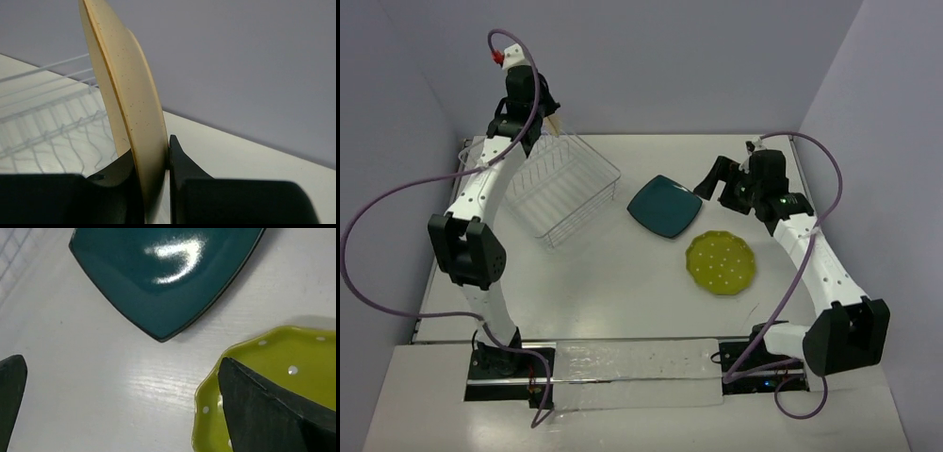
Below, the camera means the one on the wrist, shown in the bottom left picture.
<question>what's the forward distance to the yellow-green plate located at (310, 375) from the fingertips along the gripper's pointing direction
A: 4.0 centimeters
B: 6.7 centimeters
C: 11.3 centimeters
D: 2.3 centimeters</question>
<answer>B</answer>
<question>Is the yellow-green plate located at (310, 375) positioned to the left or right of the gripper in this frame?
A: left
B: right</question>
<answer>B</answer>
